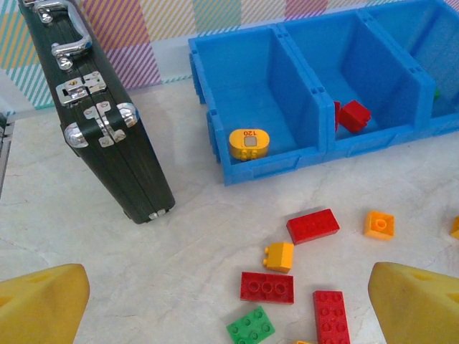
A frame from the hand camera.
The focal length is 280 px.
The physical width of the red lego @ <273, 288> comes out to 32 mm.
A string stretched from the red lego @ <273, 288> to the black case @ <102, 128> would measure 265 mm.
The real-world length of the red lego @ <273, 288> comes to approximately 64 mm.
